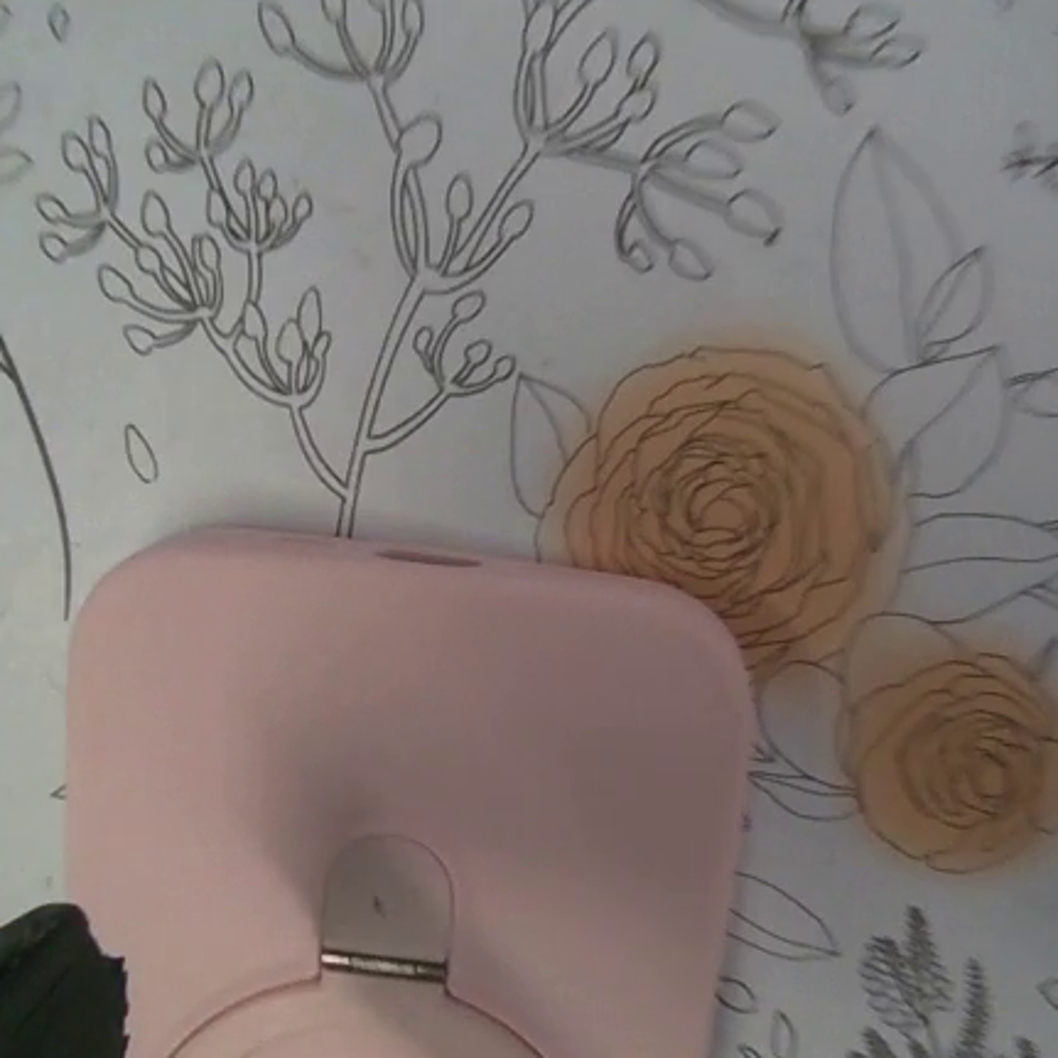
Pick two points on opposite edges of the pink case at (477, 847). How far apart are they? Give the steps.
Real size ≈ 7.6 cm
Edge pixels: (69, 842), (736, 851)
Apparent size = √((736 - 69)² + (851 - 842)²) = 667 px
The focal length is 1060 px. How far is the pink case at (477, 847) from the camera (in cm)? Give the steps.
Depth = focal length · real size / apparent size = 1060 · 7.6 / 667 = 12.1 cm
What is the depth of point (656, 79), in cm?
11.4
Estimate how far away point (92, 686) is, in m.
0.118
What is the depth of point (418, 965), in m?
0.123
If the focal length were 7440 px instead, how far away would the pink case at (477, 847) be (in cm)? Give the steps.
Depth = focal length · real size / apparent size = 7440 · 7.6 / 667 = 84.8 cm
